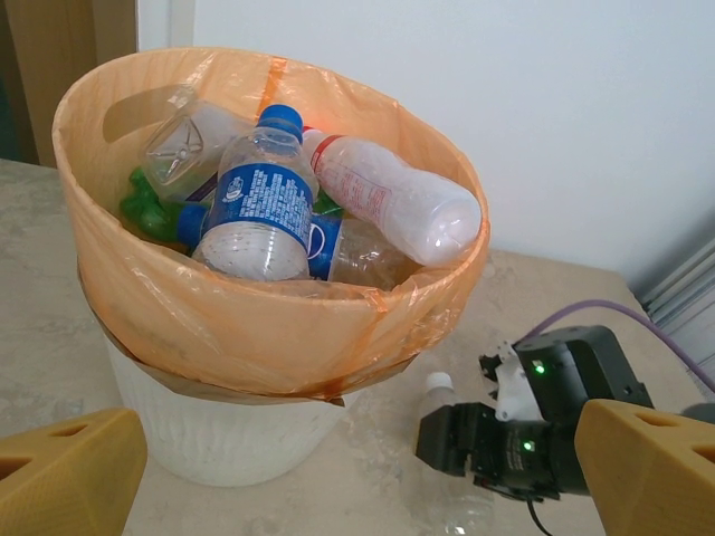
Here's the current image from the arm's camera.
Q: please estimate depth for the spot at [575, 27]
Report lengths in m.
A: ~0.552 metres
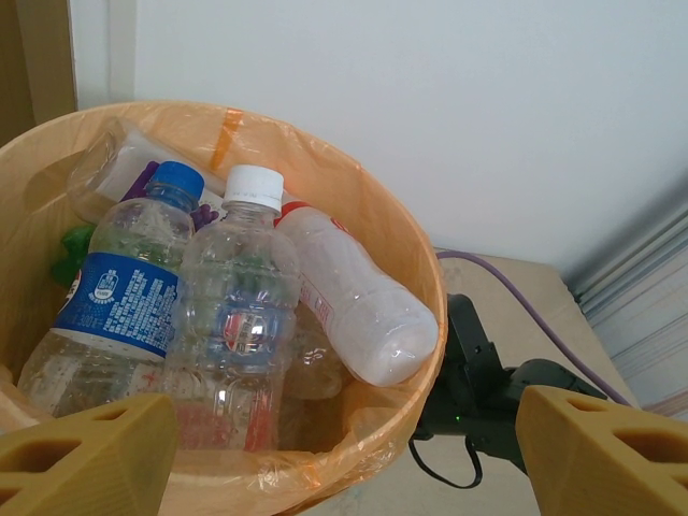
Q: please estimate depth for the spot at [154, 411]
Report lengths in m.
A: ~0.085 metres
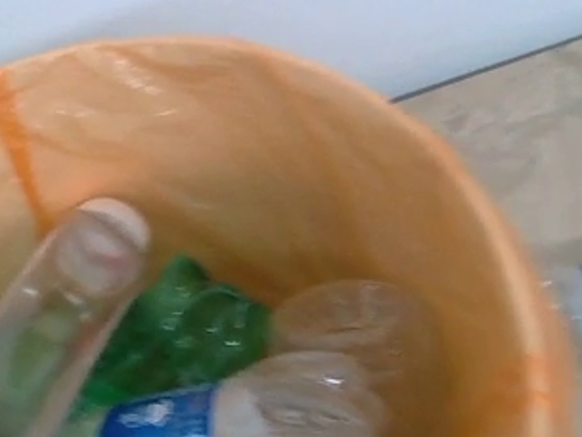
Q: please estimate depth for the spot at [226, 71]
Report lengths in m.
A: ~0.277 metres
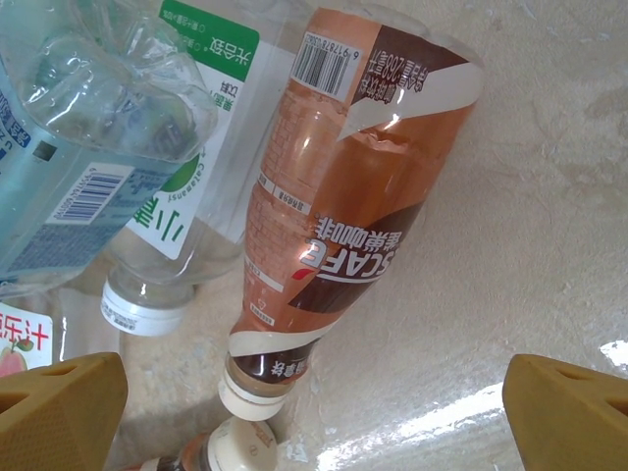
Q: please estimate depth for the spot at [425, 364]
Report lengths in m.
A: ~0.166 metres
